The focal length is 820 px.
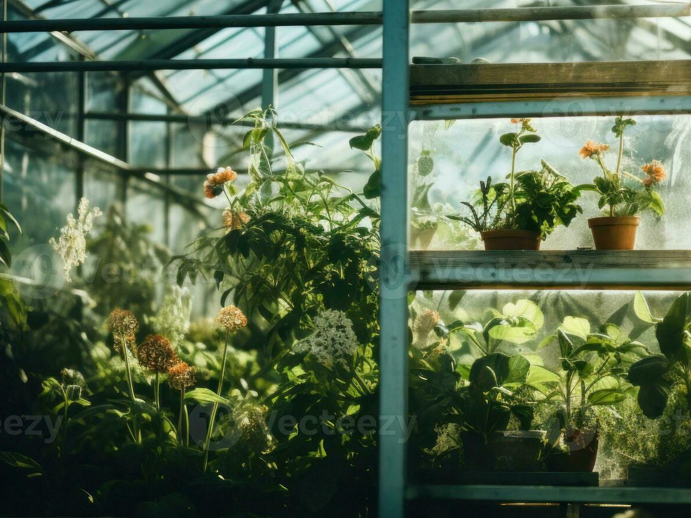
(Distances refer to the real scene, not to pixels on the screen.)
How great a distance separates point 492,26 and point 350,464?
1652 millimetres

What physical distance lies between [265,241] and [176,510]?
40.3 inches

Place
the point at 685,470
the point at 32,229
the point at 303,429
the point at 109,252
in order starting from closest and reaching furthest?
the point at 685,470, the point at 303,429, the point at 32,229, the point at 109,252

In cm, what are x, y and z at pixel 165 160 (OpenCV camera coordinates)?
(-154, -86, 735)

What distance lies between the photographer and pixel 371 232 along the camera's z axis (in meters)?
3.21

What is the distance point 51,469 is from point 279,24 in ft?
6.54

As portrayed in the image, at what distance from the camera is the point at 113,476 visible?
340 cm

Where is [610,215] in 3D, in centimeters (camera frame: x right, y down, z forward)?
(81, -13, 245)

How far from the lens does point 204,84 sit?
7343 millimetres

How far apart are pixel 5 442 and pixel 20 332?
154 centimetres

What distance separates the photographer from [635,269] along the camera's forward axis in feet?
7.74

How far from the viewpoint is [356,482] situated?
289 centimetres

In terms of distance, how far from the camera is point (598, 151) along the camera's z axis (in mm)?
2463

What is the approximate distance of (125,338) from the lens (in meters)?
3.45

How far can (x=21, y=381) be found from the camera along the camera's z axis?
11.4ft

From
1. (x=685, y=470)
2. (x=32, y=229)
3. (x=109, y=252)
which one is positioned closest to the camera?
(x=685, y=470)

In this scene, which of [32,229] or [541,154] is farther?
[32,229]

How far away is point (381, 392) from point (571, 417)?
2.08ft

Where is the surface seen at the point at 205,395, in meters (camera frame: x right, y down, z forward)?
(-0.55, 0.55, 3.39)

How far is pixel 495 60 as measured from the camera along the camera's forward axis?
272 centimetres

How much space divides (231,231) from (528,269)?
1351 mm

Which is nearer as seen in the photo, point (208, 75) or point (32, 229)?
point (32, 229)

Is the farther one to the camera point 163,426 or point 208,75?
point 208,75
